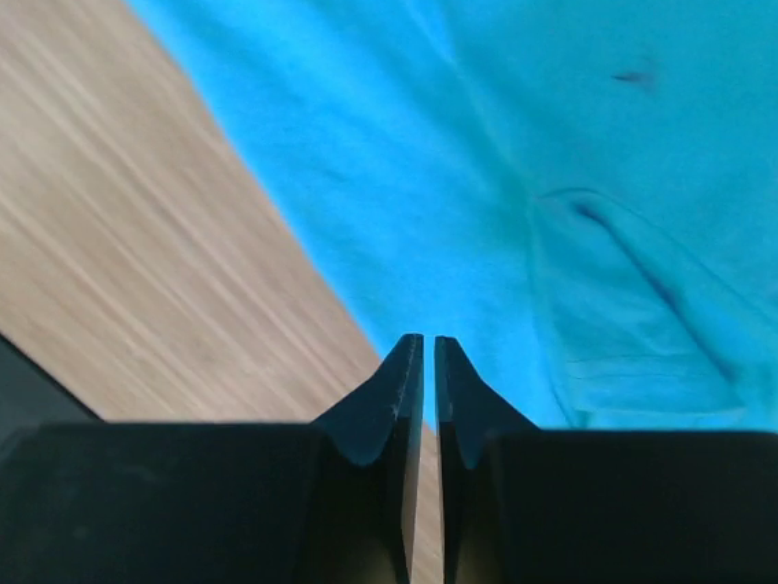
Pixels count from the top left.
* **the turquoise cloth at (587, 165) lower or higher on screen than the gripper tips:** higher
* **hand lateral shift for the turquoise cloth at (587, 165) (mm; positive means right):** 48
